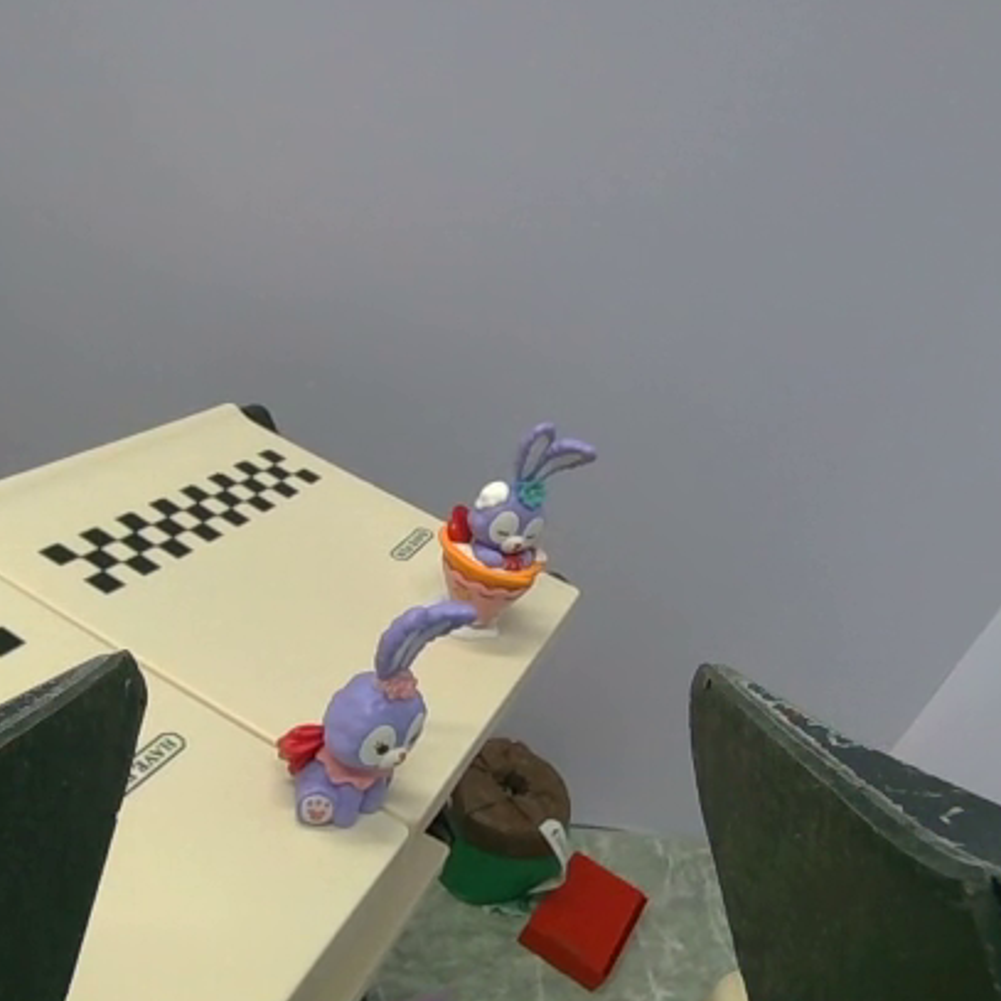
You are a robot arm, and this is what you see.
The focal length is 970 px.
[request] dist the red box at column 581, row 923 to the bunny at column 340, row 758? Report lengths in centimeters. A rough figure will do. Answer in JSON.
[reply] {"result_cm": 66}
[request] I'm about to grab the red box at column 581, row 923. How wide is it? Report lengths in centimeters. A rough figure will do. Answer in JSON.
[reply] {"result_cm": 8}
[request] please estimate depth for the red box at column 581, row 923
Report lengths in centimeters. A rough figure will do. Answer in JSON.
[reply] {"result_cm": 89}
